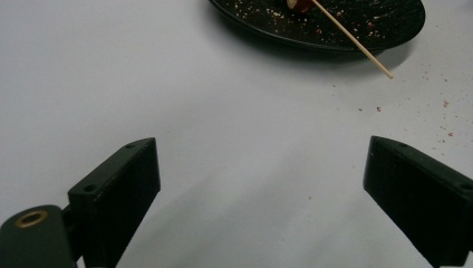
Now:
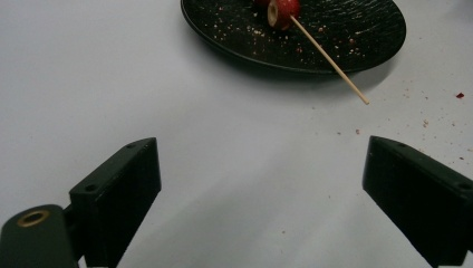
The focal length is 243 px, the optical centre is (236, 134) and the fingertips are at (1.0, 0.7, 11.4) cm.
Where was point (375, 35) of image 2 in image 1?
[394, 19]
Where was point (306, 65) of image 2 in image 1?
[327, 43]
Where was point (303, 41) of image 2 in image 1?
[322, 23]
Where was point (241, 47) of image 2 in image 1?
[262, 25]
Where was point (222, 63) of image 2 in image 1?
[242, 42]
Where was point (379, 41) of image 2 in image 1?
[398, 25]
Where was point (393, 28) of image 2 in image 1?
[411, 13]
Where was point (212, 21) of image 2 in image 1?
[233, 2]
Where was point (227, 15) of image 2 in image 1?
out of view
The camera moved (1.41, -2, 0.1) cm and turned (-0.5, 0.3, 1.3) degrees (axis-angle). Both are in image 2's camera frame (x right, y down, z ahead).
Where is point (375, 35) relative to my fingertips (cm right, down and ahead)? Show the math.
In image 1: (394, 19)
Lens distortion: small
Without the rotation = (394, 19) rotated by (0.5, -0.3, -1.3) degrees = (390, 13)
Disparity in y = 13 - 35 = -22 px
Pixels from centre = 13 - 134 = -121 px
Depth = (focal length * move down - pixels from centre * move ahead) / disparity = (243 * (-2) - (-121) * 0.1) / (-22) = (-486 - (-12.1)) / (-22) = -473.9 / (-22) = 21.5 cm
Right of the camera: about 12.4 cm
Down from the camera: about -8.9 cm
Offset = (right, down, depth) - fingertips = (12.4, -8.9, 21.5) - (1.0, 0.7, 11.4) = (11.4, -9.6, 10.1) cm
Between the fingers? no
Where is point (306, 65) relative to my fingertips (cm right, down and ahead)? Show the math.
In image 1: (327, 43)
Lens distortion: small
Without the rotation = (327, 43) rotated by (0.5, -0.3, -1.3) degrees = (324, 39)
Disparity in y = 39 - 65 = -26 px
Pixels from centre = 39 - 134 = -95 px
Depth = (focal length * move down - pixels from centre * move ahead) / disparity = (243 * (-2) - (-95) * 0.1) / (-26) = (-486 - (-9.5)) / (-26) = -476.5 / (-26) = 18.3 cm
Right of the camera = (x - centre x) * depth / focal length = (306 - 236) * 18.3 / 243 = 5.3 cm
Down from the camera = (y - centre y) * depth / focal length = (65 - 134) * 18.3 / 243 = -5.2 cm
Offset = (right, down, depth) - fingertips = (5.3, -5.2, 18.3) - (1.0, 0.7, 11.4) = (4.3, -5.9, 6.9) cm
Between the fingers? no
